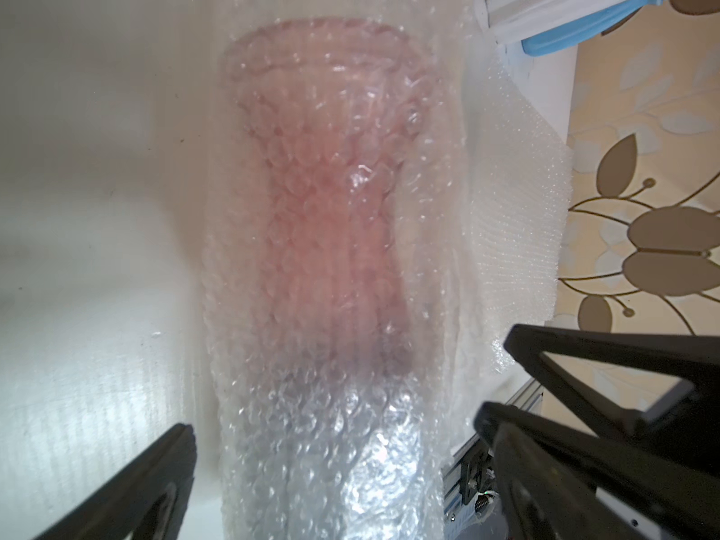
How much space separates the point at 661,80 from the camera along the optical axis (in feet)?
1.826

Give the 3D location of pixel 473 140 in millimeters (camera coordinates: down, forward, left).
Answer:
(-134, 339, -124)

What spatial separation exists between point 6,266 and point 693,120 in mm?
851

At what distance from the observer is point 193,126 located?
0.142m

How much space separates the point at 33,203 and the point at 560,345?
22.5 centimetres

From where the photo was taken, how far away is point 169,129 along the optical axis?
13.6 centimetres

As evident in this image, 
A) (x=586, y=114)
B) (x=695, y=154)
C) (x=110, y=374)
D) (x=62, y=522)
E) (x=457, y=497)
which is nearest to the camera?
(x=62, y=522)

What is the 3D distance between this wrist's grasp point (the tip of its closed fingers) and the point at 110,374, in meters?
0.114

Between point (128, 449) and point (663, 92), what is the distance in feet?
2.800

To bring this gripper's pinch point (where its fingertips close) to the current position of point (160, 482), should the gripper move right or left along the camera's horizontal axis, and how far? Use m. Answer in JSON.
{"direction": "left", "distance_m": 0.047}

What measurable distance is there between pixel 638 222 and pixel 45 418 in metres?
0.821

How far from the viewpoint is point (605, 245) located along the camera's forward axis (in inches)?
24.83

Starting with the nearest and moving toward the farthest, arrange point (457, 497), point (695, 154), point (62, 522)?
1. point (62, 522)
2. point (457, 497)
3. point (695, 154)

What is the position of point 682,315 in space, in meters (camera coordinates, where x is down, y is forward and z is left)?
(0.076, 0.570, -0.575)

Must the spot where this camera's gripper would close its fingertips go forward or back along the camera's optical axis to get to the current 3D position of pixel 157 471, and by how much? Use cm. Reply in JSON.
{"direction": "back", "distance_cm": 2.2}

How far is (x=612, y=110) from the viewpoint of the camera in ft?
1.976

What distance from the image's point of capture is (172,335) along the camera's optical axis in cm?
14.8

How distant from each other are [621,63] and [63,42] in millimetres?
818

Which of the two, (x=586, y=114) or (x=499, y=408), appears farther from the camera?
(x=586, y=114)

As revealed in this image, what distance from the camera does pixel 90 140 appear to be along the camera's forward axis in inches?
4.60

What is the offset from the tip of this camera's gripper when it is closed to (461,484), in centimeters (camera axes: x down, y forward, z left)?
(23.2, 33.6, -14.5)

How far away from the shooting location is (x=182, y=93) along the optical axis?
0.137 meters

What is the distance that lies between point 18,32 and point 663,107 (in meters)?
0.823

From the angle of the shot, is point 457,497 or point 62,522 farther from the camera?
point 457,497

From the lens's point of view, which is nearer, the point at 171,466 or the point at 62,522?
the point at 62,522

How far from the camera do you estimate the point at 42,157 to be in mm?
108

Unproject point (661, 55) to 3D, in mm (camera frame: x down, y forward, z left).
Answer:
(-352, 553, -527)
